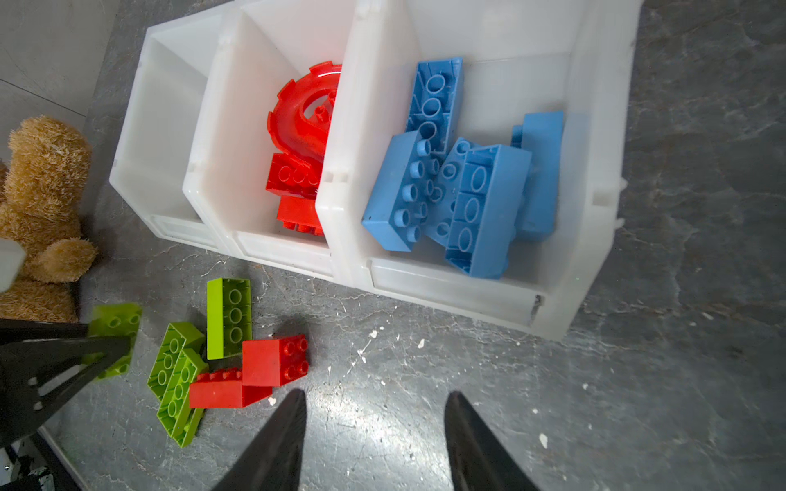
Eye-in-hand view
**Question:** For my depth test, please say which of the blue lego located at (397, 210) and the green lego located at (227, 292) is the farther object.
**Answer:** The green lego

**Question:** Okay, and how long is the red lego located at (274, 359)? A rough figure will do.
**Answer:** Roughly 5 cm

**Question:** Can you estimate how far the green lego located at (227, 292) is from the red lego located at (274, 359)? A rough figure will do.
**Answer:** Roughly 8 cm

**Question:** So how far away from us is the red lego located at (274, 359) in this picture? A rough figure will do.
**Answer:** Roughly 20 cm

